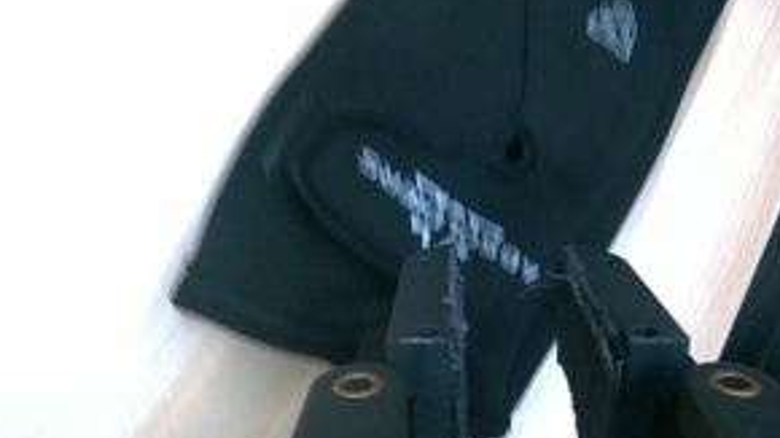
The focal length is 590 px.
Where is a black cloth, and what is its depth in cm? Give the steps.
Pixel: (469, 114)
Endpoints: (294, 73), (620, 219)
Apparent span = sqrt((620 - 294)**2 + (219 - 73)**2) = 357 px
Real span ~ 10.5 cm
Depth = focal length * real span / apparent span = 590 * 10.5 / 357 = 17.4 cm
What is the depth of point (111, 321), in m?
0.15
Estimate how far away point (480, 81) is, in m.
0.17
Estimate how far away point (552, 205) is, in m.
0.17
